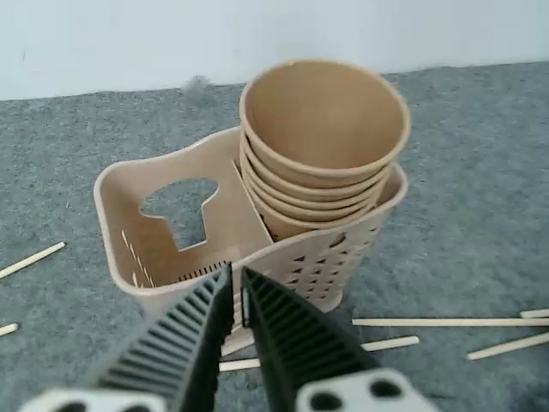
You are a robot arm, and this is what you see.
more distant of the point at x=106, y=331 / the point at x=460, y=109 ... The point at x=460, y=109.
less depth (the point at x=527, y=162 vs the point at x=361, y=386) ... The point at x=361, y=386.
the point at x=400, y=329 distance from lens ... 33.1 cm.
